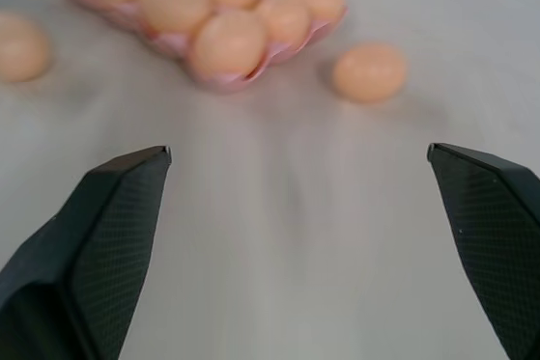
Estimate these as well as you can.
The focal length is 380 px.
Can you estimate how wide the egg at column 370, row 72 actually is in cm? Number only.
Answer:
4.4
